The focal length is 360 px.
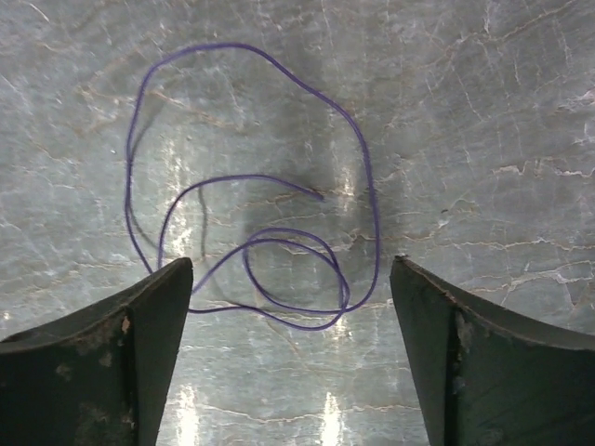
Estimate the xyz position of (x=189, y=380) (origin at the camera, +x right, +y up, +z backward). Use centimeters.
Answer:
(-6.4, -9.5, -21.8)

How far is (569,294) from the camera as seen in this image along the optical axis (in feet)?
0.65

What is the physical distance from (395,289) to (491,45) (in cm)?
12.7

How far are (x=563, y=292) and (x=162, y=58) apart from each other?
0.25m

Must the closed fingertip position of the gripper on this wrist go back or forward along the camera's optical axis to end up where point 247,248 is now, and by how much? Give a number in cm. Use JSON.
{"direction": "forward", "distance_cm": 4.9}

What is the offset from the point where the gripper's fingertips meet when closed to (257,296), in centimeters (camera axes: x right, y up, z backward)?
(-2.0, -2.3, -5.5)

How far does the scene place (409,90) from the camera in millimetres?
178

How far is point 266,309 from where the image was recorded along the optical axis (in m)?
0.21

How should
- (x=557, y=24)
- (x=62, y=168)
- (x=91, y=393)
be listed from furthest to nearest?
(x=62, y=168)
(x=557, y=24)
(x=91, y=393)

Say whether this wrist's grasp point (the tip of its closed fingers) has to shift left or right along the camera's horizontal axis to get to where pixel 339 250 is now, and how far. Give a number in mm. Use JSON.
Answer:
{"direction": "right", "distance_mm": 26}

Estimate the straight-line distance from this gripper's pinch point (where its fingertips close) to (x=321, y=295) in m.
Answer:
0.06

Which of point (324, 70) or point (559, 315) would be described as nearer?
point (324, 70)

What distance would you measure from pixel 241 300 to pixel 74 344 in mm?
137

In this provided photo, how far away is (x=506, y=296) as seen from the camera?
0.20m

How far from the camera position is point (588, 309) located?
0.20 m

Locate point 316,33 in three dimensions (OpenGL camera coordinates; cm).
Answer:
(1.0, 9.1, -17.3)

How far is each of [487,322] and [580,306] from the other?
168 millimetres

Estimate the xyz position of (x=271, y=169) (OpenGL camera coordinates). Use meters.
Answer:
(-0.013, 0.028, -0.189)

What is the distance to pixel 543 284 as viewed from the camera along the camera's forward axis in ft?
0.65

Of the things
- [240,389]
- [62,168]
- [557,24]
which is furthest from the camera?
[240,389]

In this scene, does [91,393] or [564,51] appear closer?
[91,393]

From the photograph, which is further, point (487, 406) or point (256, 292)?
point (256, 292)

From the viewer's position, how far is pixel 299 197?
0.19 m

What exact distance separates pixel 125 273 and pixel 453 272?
18.2 cm

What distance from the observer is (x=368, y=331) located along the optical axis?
0.681 feet

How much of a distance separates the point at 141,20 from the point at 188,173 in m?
0.08

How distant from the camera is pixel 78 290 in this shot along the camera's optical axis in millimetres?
207
